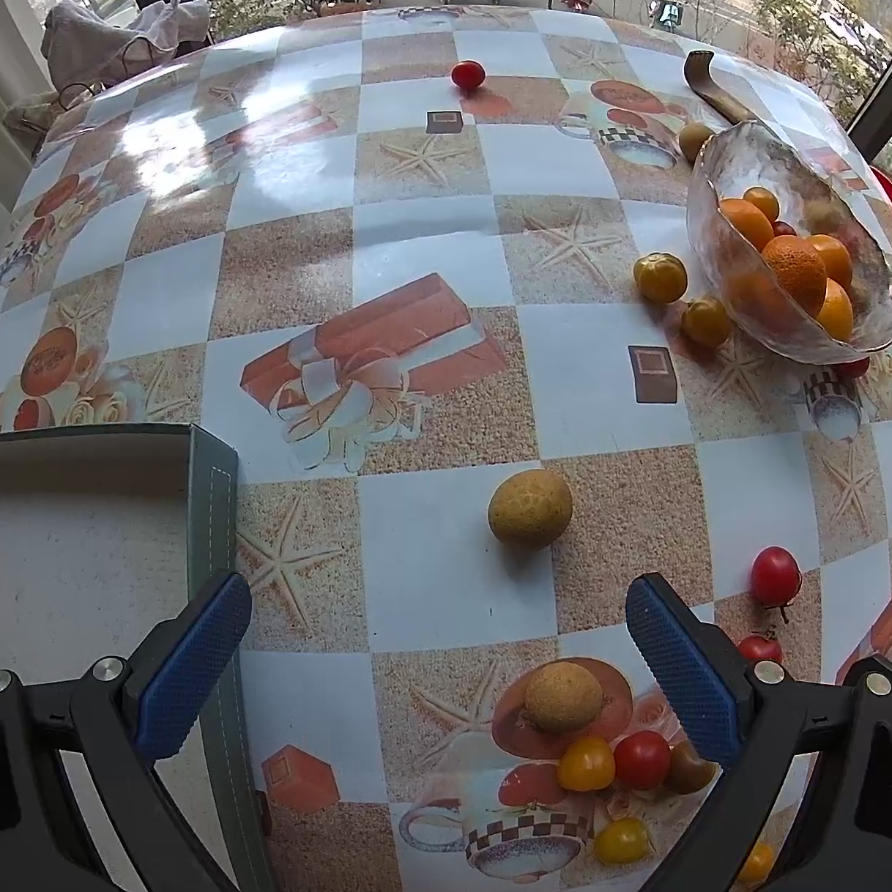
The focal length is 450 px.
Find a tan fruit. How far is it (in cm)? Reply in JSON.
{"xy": [531, 506], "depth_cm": 13.7}
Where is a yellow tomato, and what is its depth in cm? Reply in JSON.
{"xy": [587, 761], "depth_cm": 12.1}
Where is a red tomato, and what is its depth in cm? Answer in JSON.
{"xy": [644, 754], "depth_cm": 11.8}
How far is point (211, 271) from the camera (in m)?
0.188
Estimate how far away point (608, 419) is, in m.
0.165
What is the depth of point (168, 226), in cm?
19.7
